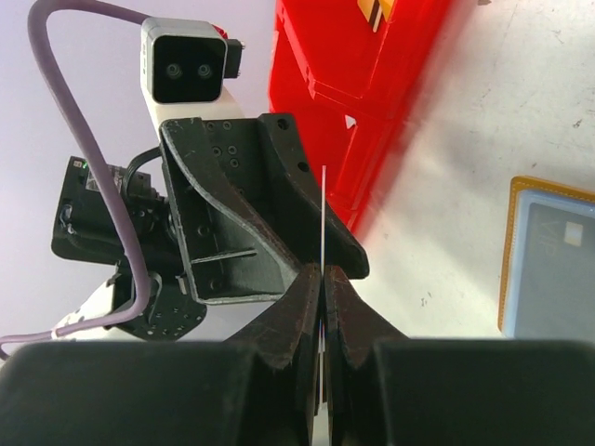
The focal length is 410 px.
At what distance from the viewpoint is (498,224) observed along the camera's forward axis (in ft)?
0.812

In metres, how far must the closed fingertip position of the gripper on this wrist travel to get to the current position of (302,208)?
0.071

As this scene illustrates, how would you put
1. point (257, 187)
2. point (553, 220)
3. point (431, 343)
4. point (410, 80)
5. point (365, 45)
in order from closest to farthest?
1. point (431, 343)
2. point (553, 220)
3. point (257, 187)
4. point (410, 80)
5. point (365, 45)

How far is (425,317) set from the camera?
0.358 m

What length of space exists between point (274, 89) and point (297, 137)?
0.829 ft

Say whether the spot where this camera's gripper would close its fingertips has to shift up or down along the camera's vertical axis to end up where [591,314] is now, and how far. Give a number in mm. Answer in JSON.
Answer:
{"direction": "down", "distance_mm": 26}

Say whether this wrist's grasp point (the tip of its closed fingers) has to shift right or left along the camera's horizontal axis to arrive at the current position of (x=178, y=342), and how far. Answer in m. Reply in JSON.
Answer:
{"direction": "left", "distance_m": 0.019}

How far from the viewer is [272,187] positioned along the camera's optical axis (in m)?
0.237

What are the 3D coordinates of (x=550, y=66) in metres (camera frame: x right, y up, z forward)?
(0.129, 0.080, 0.194)

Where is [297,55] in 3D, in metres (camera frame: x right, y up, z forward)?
(0.001, 0.145, 0.349)

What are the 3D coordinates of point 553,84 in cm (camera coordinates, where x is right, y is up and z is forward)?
(13.1, 7.1, 19.4)

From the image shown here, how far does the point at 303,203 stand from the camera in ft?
0.704

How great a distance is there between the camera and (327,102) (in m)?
0.322

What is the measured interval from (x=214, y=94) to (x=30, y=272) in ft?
1.884

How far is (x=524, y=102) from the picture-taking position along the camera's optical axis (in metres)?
0.214

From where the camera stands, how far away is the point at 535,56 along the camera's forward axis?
0.663 ft

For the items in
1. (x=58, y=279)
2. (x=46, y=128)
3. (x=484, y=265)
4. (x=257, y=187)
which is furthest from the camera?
(x=58, y=279)

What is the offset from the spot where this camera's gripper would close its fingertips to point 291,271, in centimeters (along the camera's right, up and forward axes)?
(-1.1, -0.2, 2.1)

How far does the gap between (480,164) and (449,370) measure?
255 millimetres

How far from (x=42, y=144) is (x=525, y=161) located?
0.627 meters

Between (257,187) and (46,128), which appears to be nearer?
(257,187)

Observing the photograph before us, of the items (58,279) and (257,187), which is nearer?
(257,187)

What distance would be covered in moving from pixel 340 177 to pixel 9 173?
1.646ft

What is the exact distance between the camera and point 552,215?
194 millimetres

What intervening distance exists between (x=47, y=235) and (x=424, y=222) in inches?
23.02

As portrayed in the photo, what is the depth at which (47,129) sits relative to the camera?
0.593 meters
